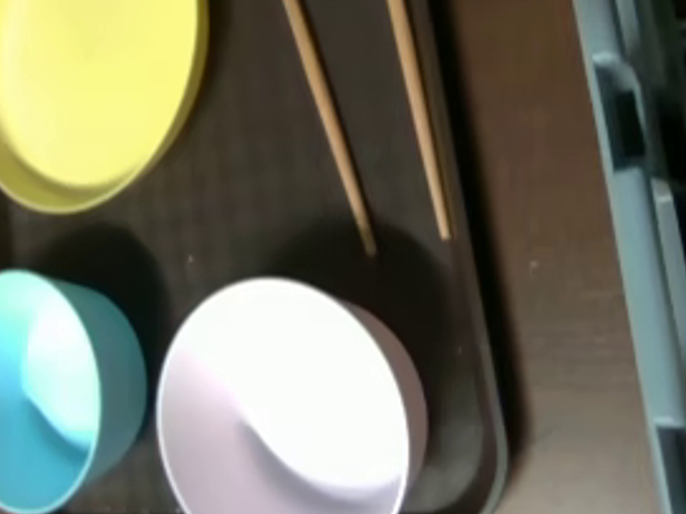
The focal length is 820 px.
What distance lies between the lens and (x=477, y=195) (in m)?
0.336

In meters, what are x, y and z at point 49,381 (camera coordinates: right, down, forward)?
(-0.164, 0.069, 0.455)

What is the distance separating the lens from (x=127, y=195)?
0.429 meters

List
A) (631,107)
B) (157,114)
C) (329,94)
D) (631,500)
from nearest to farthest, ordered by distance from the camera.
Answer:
(631,107) → (631,500) → (329,94) → (157,114)

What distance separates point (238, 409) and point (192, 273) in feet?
0.241

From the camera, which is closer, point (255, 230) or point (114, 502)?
point (255, 230)

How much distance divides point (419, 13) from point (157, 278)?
189 millimetres

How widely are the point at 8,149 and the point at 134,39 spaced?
10.9cm

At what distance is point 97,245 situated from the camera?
1.449 feet

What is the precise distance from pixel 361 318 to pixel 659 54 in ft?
0.465

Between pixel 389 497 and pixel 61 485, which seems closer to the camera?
pixel 389 497

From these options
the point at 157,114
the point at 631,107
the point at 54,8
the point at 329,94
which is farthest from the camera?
the point at 54,8

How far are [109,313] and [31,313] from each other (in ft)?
0.182

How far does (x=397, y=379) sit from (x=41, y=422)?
0.247 m

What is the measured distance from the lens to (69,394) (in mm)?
449

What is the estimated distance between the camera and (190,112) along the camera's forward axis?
407 mm

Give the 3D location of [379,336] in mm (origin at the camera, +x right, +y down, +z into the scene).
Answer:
(14, 30, 322)

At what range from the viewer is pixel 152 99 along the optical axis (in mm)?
416

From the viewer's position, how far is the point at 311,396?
0.368m

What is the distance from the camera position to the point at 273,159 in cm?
38.3

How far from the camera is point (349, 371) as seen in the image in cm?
35.4

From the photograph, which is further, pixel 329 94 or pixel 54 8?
pixel 54 8

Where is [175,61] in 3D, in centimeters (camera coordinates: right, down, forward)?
(-8.6, -10.0, 40.7)
